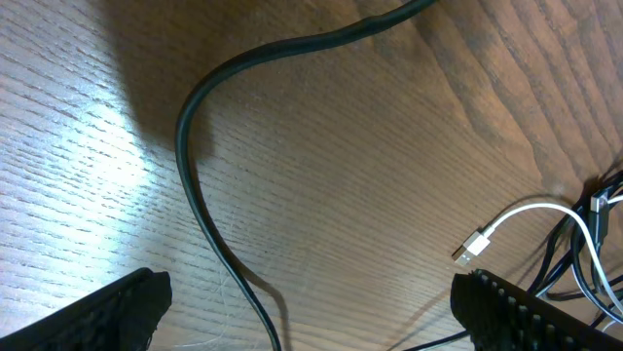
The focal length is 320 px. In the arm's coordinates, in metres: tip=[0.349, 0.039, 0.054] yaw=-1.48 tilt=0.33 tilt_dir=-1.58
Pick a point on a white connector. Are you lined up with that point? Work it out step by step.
White connector: pixel (477, 242)
Where the gripper would land: (267, 185)
Offset right in the image ≈ 0.142 m
Offset up in the image ≈ -0.068 m
Image right, in the arm's axes = (cos(yaw), sin(yaw)) = (cos(-1.48), sin(-1.48)) = (0.091, -0.996)
Image up, in the arm's axes = (-sin(yaw), cos(yaw)) = (0.996, 0.091)
Move = offset right × image right + offset up × image up = 0.142 × (0.091, -0.996) + (-0.068) × (0.996, 0.091) = (-0.055, -0.148) m
Goal = tip + move = (0.349, 0.039) + (-0.055, -0.148) = (0.294, -0.109) m
Distance to move = √((-0.055)² + (-0.148)²) = 0.158 m
Lined up (within 0.02 m)? 0.158 ≥ 0.02, so no
